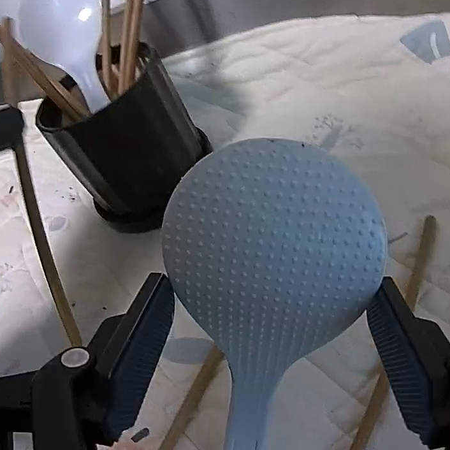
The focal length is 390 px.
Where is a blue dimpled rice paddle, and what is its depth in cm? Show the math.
Pixel: (273, 234)
Edge pixels: (200, 327), (382, 279)
Span in the image = √((382 − 200)² + (327 − 279)²) = 188 px
Actual span ≈ 5.4 cm
Depth = focal length × actual span ÷ span in the image = 390 × 5.4 ÷ 188 = 11.2 cm
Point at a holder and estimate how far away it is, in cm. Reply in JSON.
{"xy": [126, 157], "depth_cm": 24.8}
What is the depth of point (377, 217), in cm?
10.6
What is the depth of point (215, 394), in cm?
19.5
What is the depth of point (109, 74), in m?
0.287
